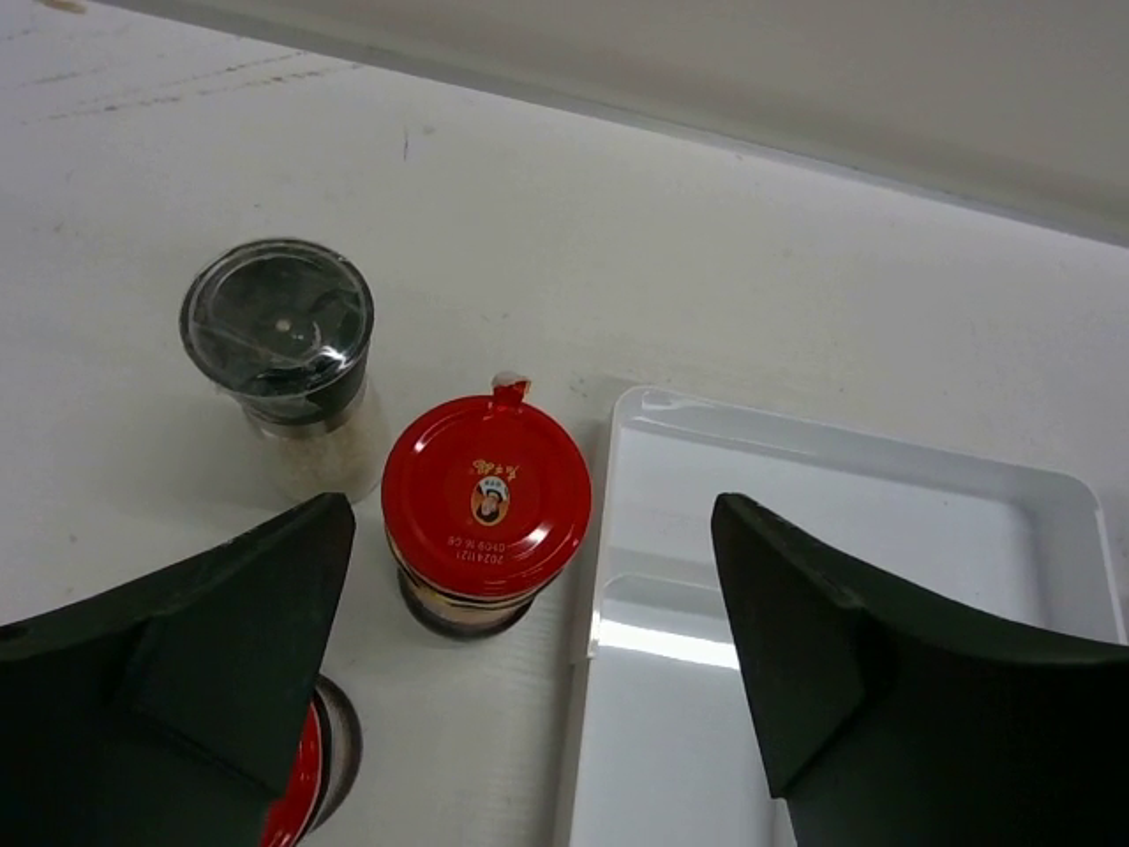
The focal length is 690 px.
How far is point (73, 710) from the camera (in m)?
0.065
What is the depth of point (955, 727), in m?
0.061
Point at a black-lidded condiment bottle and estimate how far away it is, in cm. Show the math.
Position in the image: (276, 316)
Edge pixels: (244, 409), (372, 321)
Size in the image = sqrt((372 - 244)**2 + (409 - 321)**2) = 155 px
Real size ~ 5.2 cm
Depth = focal length * real size / size in the image = 690 * 5.2 / 155 = 23.1 cm
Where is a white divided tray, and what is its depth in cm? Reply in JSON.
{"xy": [664, 772], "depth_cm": 31.4}
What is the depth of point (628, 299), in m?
0.415
